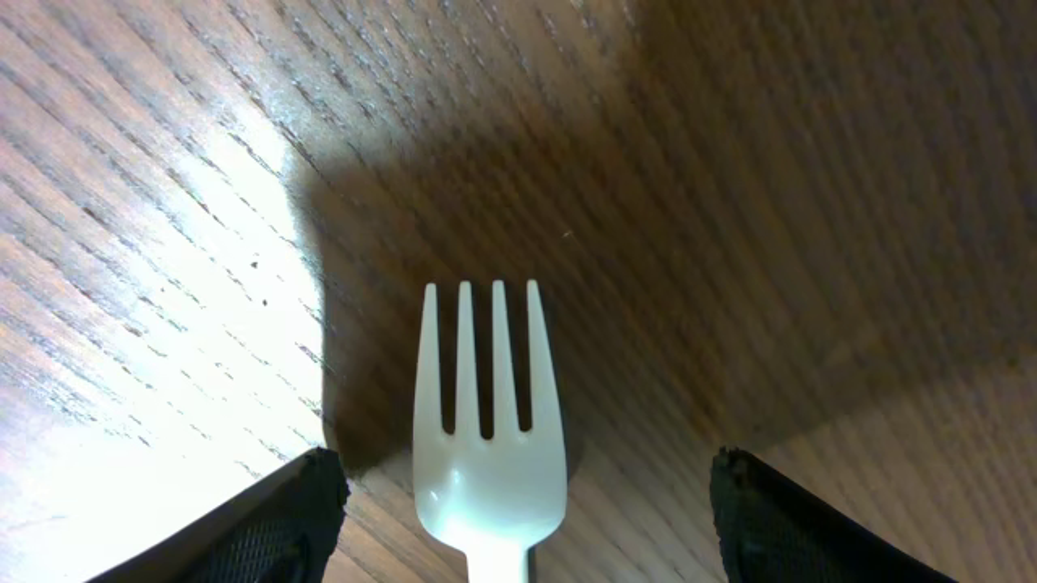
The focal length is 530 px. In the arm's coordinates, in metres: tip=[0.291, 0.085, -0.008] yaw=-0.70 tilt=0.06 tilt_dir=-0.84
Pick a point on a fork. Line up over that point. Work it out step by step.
Fork: pixel (491, 486)
Going straight down, the gripper lands at: (517, 478)
Error right in the image ≈ -0.005 m
Error up in the image ≈ 0.004 m
Image right, in the arm's axes = (cos(yaw), sin(yaw)) = (cos(-0.70), sin(-0.70)) = (0.765, -0.644)
Image up, in the arm's axes = (-sin(yaw), cos(yaw)) = (0.644, 0.765)
Move = error right · image right + error up · image up = -0.005 · (0.765, -0.644) + 0.004 · (0.644, 0.765) = (-0.001, 0.006) m
Goal = tip + move = (0.291, 0.085) + (-0.001, 0.006) = (0.290, 0.091) m
Distance to move = √((-0.001)² + 0.006²) = 0.006 m
Lined up to begin with (within 0.02 m)? 0.006 < 0.02, so yes
